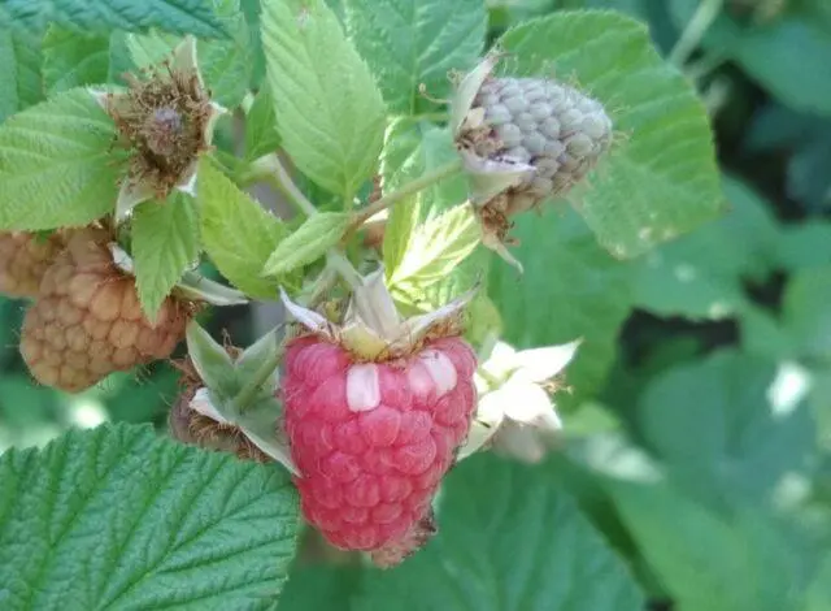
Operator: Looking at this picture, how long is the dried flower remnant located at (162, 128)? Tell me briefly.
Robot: 1.9 cm, roughly.
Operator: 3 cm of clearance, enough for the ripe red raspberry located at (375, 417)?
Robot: yep
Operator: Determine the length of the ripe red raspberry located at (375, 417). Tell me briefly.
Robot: Approximately 2.7 cm.
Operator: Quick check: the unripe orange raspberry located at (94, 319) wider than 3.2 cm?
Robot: nope
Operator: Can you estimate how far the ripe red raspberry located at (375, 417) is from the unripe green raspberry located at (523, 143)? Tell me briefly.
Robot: 3.1 cm or so.
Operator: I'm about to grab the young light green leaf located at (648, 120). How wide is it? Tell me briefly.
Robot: Maybe 3.0 cm.
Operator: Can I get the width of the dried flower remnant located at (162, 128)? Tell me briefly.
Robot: About 1.2 cm, judging by the image.
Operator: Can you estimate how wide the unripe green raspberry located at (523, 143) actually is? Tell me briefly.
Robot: roughly 1.5 cm
